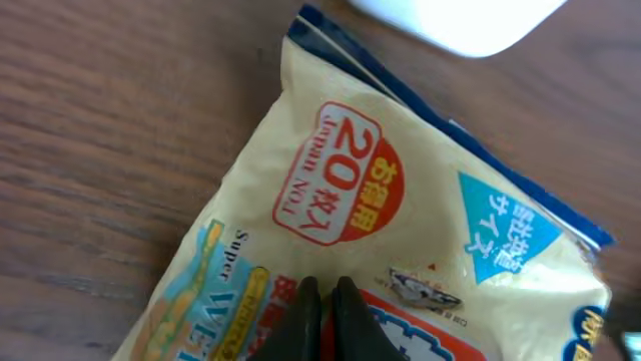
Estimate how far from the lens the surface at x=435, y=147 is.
97 mm
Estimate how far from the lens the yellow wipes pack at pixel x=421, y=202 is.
95 mm
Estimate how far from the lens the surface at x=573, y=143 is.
177 mm
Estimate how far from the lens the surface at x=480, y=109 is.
157 mm
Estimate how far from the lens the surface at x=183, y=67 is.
114 mm
